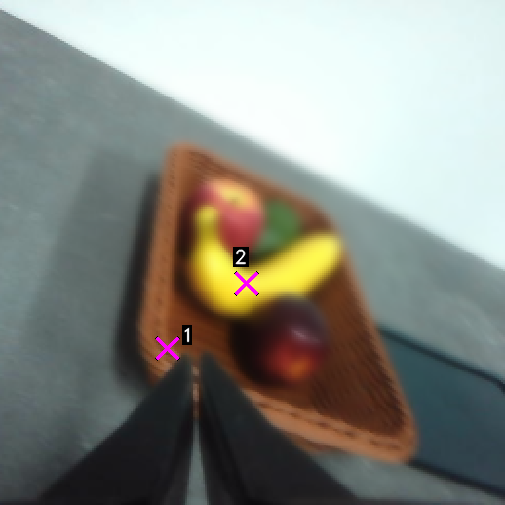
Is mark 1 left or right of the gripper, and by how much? 1.6 centimetres to the left
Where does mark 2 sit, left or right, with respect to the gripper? Right
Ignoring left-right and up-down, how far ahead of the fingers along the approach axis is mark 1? 11.5 centimetres
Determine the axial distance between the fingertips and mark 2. 21.9 centimetres
